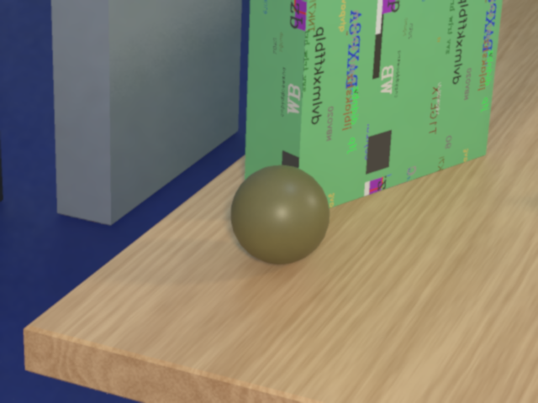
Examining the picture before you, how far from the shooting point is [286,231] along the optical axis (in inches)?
31.72

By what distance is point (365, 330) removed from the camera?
30.22 inches

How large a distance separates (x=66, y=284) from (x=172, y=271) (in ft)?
5.385

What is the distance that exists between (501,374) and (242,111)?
259.0 cm

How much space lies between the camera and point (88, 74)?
2.557 m

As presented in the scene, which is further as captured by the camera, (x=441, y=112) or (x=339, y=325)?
(x=441, y=112)

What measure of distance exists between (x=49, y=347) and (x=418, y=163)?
0.329 m

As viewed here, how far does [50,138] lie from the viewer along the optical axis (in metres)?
3.081

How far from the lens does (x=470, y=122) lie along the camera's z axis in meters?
0.993

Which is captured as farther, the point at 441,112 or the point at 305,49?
the point at 441,112

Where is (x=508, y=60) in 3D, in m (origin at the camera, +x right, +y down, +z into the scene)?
(0.216, -0.127, 1.237)

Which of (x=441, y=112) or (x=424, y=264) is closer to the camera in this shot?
(x=424, y=264)

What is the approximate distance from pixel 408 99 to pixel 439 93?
3.1cm

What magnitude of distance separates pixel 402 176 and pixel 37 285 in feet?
5.122

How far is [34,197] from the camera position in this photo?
2779mm

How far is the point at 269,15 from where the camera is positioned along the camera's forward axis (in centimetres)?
87.1

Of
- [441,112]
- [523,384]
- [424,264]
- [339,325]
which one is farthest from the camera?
[441,112]

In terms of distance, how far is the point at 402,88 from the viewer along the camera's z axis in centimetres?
92.9

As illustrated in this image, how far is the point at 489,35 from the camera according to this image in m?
0.975

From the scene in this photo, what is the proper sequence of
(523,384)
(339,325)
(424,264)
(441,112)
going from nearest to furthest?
1. (523,384)
2. (339,325)
3. (424,264)
4. (441,112)

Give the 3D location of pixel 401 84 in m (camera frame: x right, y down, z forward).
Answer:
(0.090, -0.079, 0.927)

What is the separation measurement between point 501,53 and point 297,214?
513 millimetres

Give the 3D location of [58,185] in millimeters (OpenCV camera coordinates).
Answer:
(-412, -30, 2680)
